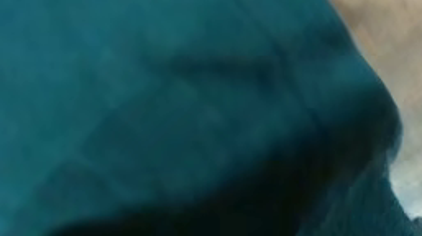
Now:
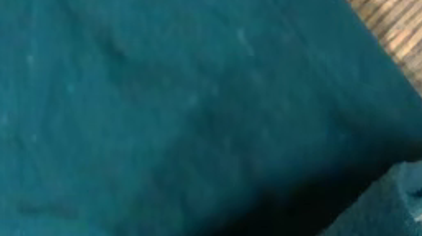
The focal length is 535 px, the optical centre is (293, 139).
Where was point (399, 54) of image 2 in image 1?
out of view
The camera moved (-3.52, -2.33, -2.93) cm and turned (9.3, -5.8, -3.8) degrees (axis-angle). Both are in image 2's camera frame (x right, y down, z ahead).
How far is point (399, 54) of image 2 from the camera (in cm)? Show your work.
Same point in image 1: out of view, so can't triangulate
Estimated depth ~ 18.6 cm
